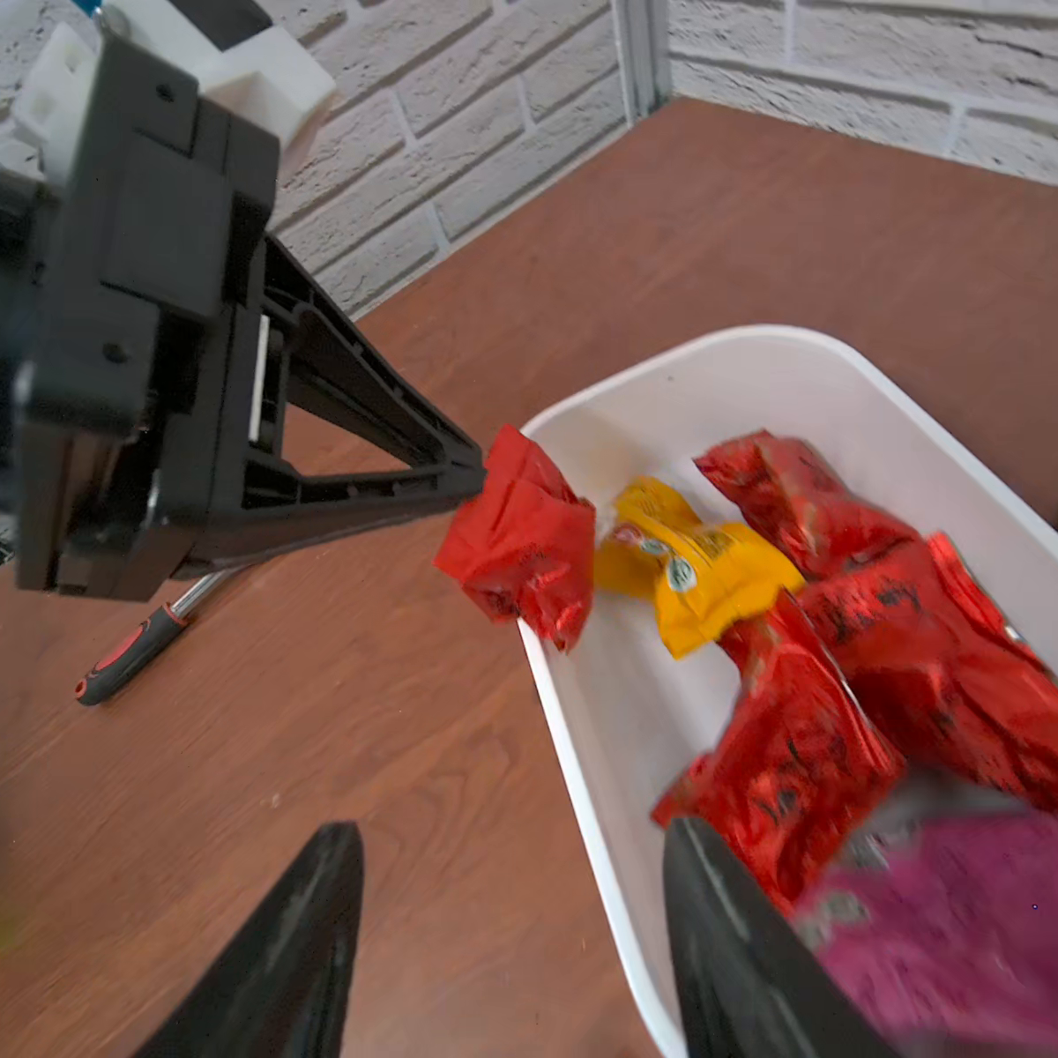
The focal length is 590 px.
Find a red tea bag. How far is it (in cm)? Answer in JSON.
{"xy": [517, 548], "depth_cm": 17.6}
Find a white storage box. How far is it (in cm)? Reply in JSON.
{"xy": [617, 721], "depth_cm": 25.1}
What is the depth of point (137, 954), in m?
0.266
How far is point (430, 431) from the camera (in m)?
0.168
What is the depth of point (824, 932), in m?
0.160
